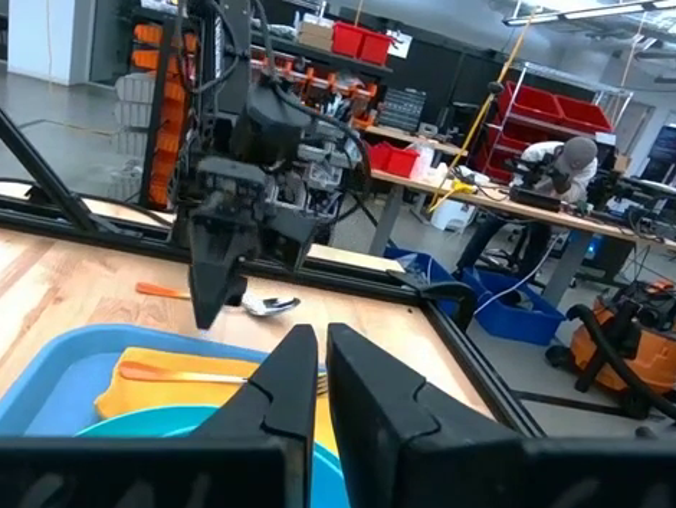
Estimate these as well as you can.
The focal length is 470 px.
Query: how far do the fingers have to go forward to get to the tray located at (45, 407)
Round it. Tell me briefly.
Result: The tray located at (45, 407) is 21cm ahead.
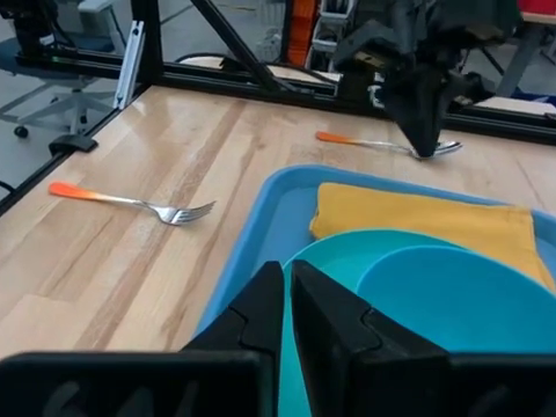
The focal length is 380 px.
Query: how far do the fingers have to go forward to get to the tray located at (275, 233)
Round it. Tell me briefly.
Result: The tray is 27cm ahead.
